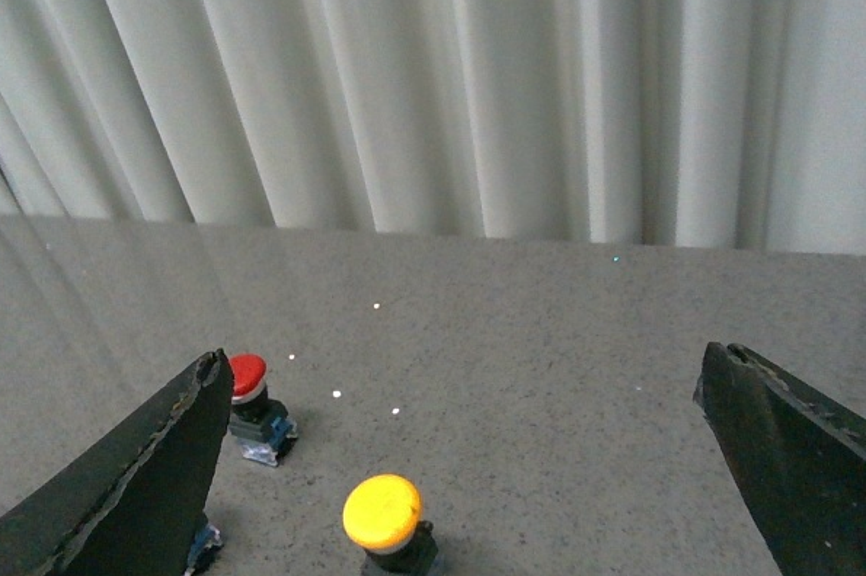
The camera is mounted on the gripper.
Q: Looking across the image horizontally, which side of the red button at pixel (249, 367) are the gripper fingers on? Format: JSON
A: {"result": "right"}
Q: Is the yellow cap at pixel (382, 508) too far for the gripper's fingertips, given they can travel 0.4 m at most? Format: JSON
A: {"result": false}
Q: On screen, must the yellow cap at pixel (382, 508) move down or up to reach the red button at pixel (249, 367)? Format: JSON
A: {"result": "up"}
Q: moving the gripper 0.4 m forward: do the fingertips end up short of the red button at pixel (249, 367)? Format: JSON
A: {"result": false}
